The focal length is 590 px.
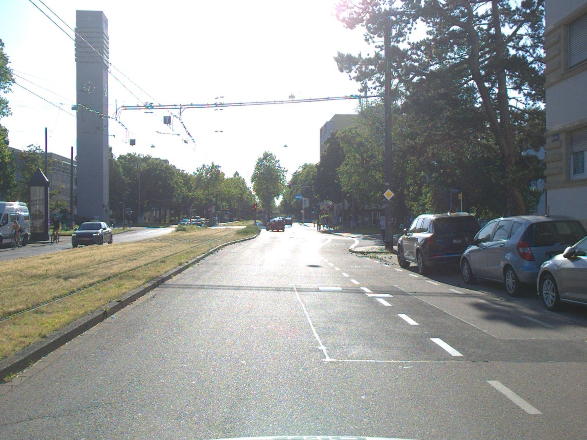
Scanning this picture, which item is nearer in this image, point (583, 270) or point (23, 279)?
point (583, 270)

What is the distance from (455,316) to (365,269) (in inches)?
365

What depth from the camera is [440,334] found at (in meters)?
7.94

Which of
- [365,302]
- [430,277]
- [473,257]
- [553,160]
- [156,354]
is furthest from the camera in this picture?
[553,160]

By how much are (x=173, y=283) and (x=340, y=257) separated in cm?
1228

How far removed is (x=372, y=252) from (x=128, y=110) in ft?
45.9

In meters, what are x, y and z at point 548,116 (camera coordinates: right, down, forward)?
(8.26, -3.19, 19.25)

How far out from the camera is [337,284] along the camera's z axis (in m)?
14.1

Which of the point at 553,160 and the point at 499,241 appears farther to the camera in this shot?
the point at 553,160

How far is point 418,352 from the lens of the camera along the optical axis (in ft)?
22.5

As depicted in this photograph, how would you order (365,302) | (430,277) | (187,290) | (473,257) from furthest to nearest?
1. (430,277)
2. (473,257)
3. (187,290)
4. (365,302)

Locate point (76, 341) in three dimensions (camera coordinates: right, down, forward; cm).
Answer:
(-265, 142, 723)

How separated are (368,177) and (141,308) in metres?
46.4

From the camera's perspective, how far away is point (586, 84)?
16.9 m

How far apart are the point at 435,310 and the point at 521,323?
1537mm

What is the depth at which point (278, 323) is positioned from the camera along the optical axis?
8625mm

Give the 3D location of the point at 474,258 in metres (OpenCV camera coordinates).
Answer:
(4.42, 0.89, 14.49)

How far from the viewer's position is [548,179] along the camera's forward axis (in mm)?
19273

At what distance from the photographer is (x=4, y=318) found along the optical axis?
8136 mm

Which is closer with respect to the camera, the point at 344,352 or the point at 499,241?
the point at 344,352

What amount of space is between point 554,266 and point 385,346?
463 cm

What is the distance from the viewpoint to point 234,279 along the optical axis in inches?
597

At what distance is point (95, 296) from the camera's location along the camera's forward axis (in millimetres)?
10454
